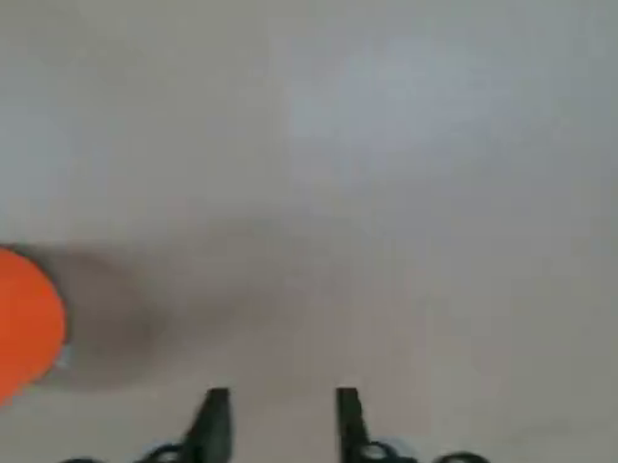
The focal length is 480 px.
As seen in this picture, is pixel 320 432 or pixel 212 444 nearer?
pixel 212 444

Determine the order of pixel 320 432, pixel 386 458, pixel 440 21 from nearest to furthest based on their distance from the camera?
pixel 386 458, pixel 440 21, pixel 320 432

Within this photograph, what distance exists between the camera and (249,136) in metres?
0.56

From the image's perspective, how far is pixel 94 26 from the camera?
1.766 ft

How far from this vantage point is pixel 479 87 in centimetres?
54.4

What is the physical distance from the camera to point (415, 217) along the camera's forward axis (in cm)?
56.8

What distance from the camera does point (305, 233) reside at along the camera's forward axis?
57.2 cm

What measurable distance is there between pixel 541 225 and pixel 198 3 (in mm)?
468

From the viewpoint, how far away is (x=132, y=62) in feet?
1.78

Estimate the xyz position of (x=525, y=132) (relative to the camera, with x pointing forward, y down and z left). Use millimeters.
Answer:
(550, -114, -248)

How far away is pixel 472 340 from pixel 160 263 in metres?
0.39

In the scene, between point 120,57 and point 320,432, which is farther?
point 320,432

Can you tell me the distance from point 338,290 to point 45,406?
1.319 ft

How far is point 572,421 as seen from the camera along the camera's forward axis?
60.6 cm

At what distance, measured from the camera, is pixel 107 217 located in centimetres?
57.2

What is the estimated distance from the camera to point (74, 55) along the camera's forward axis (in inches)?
21.39

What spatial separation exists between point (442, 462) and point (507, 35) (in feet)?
1.78

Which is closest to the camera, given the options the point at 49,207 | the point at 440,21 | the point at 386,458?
the point at 386,458

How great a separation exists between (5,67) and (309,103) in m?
0.35

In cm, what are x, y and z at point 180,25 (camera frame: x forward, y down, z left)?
(53.7, -22.9, 14.3)

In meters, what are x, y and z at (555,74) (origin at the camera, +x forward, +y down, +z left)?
(0.540, -0.178, -0.277)

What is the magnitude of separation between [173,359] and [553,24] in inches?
23.28

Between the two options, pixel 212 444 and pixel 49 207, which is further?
pixel 49 207
